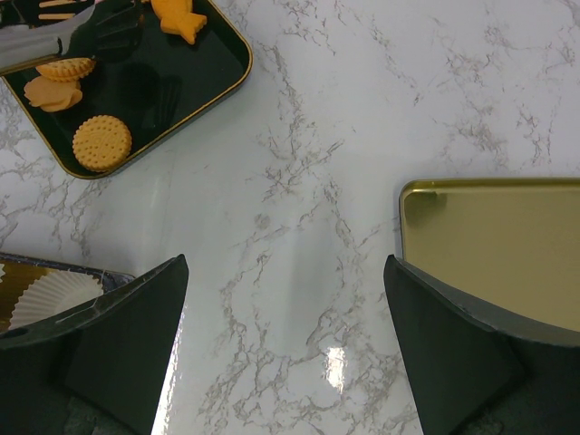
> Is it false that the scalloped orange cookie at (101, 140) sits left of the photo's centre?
no
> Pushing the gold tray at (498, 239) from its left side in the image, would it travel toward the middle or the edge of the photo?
the edge
